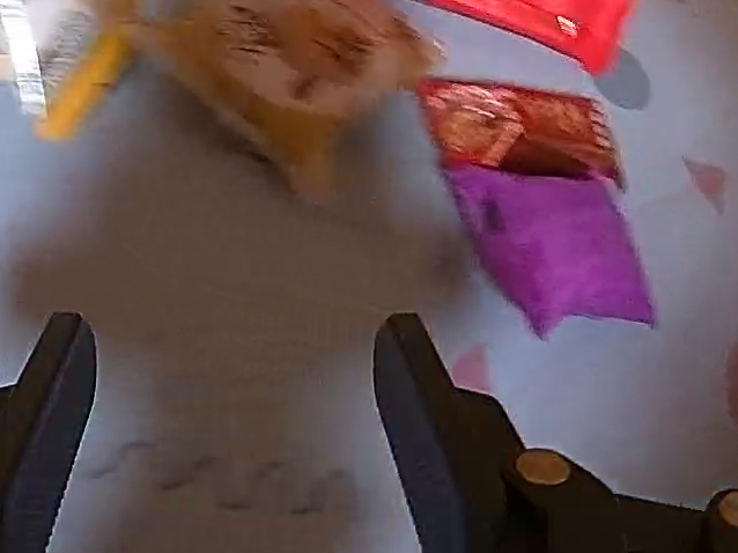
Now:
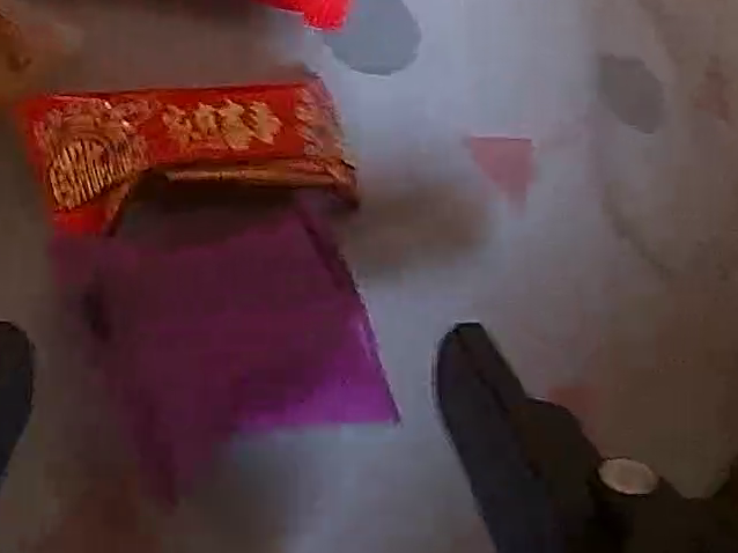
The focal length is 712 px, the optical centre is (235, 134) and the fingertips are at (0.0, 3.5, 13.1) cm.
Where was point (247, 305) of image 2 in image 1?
[576, 226]
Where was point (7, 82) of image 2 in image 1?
[413, 66]
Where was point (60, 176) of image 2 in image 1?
[451, 131]
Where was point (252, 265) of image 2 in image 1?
[578, 203]
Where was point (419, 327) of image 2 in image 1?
[665, 272]
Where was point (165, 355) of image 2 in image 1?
[535, 247]
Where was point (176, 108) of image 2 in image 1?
[525, 98]
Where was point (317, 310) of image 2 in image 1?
[612, 242]
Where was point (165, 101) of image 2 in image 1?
[517, 93]
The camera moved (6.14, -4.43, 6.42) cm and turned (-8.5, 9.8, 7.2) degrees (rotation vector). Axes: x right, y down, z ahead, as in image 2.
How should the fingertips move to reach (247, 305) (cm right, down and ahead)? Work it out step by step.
In image 1: (576, 226)
Lens distortion: large, but it has little effect on this depth
With the camera's turn undone = (576, 226) rotated by (8.5, -9.8, -7.2) degrees = (437, 84)
Parallax in y = 84 - 305 = -221 px
Pixels from centre = 84 - 134 = -50 px
Depth = (focal length * move down - pixels from centre * move ahead) / parallax = (712 * (-4.43) - (-50) * 6.42) / (-221) = (-3154.16 - (-321)) / (-221) = -2833.16 / (-221) = 12.8 cm
Right of the camera = (x - centre x) * depth / focal length = (247 - 235) * 12.8 / 712 = 0.2 cm
Down from the camera = (y - centre y) * depth / focal length = (305 - 134) * 12.8 / 712 = 3.1 cm
Offset = (right, down, depth) - fingertips = (0.2, 3.1, 12.8) - (0.0, 3.5, 13.1) = (0.2, -0.4, -0.3) cm
Between the fingers? yes
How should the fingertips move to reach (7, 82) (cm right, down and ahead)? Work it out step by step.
In image 1: (413, 66)
Lens distortion: small
With the camera's turn undone = (413, 66) rotated by (8.5, -9.8, -7.2) degrees = (274, -54)
Parallax in x = 274 - 7 = 267 px
Pixels from centre = 274 - 235 = 39 px
Depth = (focal length * move right - pixels from centre * move ahead) / parallax = (712 * 6.14 - 39 * 6.42) / 267 = (4371.68 - 250.38) / 267 = 4121.3 / 267 = 15.4 cm
Right of the camera: about -5.1 cm
Down from the camera: about -1.2 cm
Offset = (right, down, depth) - fingertips = (-5.1, -1.2, 15.4) - (0.0, 3.5, 13.1) = (-5.1, -4.7, 2.3) cm
Between the fingers? no
